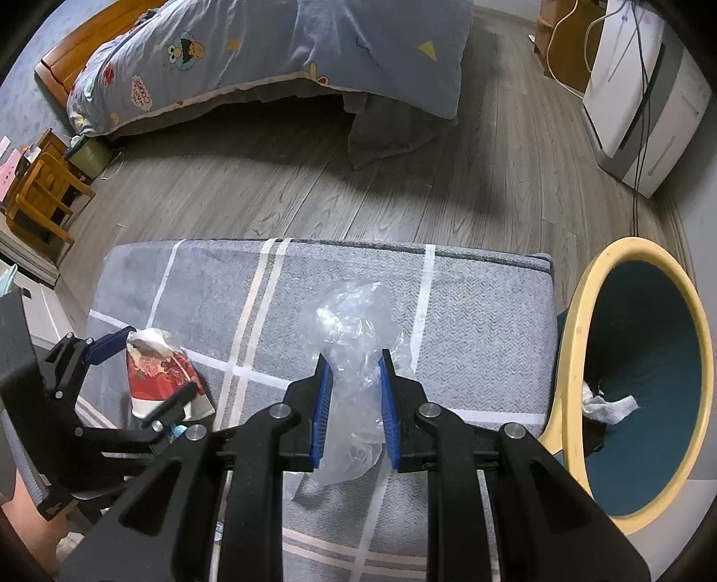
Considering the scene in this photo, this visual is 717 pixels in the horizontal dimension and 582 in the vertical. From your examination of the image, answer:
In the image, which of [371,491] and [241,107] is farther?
[241,107]

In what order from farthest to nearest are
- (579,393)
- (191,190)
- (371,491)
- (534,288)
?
1. (191,190)
2. (534,288)
3. (371,491)
4. (579,393)

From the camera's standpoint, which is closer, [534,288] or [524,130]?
[534,288]

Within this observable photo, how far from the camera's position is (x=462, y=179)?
50.6 centimetres

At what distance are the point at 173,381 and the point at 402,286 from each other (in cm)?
19.0

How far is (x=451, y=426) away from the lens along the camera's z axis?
6.9 centimetres

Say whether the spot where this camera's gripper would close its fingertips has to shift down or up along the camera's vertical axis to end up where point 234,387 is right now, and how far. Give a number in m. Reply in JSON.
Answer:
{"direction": "down", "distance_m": 0.036}

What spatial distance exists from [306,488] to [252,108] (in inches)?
39.79

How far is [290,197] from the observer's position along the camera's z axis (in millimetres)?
547

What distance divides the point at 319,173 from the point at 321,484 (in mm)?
568

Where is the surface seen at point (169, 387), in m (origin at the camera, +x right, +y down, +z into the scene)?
(-0.145, 0.073, 0.171)

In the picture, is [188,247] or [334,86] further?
[334,86]

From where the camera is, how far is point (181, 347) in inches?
8.12

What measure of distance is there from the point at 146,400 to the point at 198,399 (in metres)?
0.06

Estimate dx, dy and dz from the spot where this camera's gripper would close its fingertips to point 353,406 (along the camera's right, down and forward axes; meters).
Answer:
(-0.002, 0.016, -0.008)

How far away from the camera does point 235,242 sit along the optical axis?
0.23 m

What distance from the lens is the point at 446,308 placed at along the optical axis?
18.2 cm

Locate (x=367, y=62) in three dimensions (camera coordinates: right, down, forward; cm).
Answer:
(1.9, -35.8, 31.6)

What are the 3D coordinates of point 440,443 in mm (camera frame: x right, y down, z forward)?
(23, 40, 63)

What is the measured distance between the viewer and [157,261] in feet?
0.80

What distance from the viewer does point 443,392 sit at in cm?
16.3

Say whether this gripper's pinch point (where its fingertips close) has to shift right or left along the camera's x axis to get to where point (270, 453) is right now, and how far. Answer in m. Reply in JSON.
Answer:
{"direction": "left", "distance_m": 0.022}

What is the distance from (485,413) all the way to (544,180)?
589mm

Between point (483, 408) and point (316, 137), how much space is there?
683mm

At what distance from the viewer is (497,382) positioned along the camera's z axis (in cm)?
15.7

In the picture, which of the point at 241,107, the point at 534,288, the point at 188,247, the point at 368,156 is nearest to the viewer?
the point at 534,288

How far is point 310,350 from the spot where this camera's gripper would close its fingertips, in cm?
6.8
